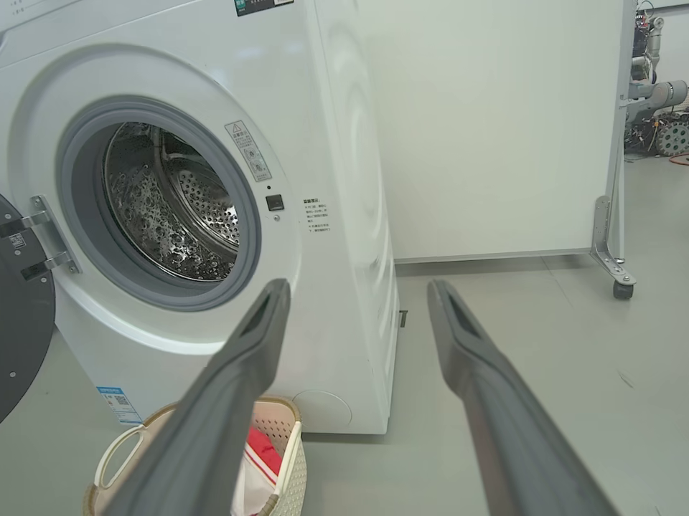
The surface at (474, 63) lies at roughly 0.891 m from the camera.
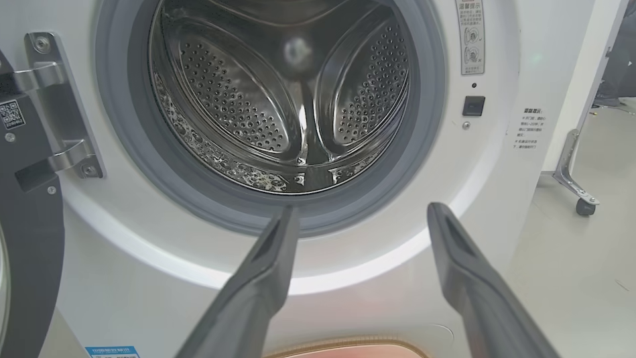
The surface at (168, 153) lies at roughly 0.351 m from the camera.
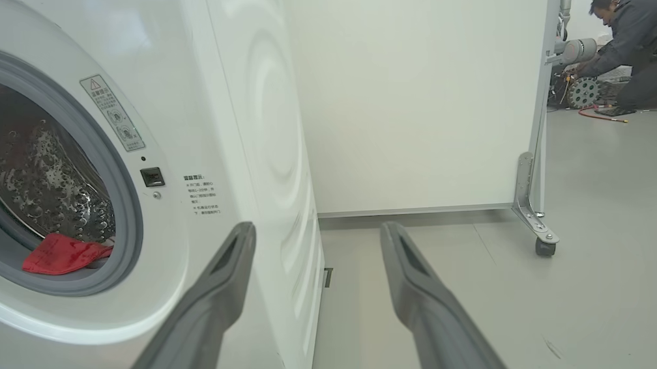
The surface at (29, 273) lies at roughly 0.416 m from the camera.
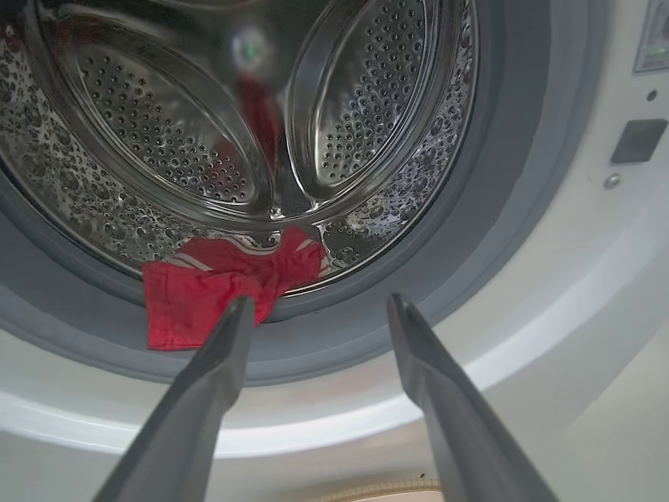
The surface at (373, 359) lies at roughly 0.238 m from the camera.
